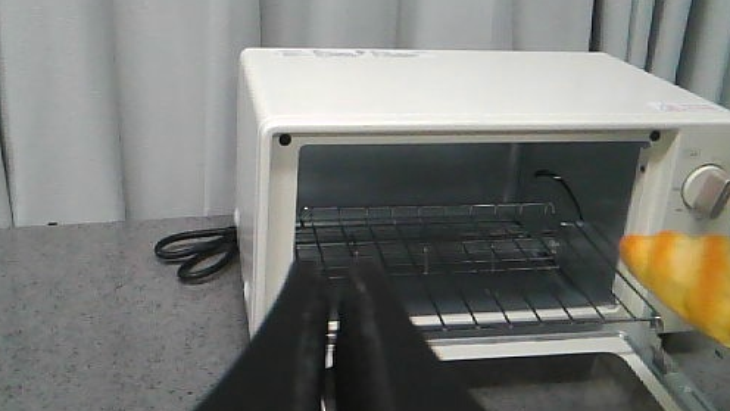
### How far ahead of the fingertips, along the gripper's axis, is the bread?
about 21.6 cm

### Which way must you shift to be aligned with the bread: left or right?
right

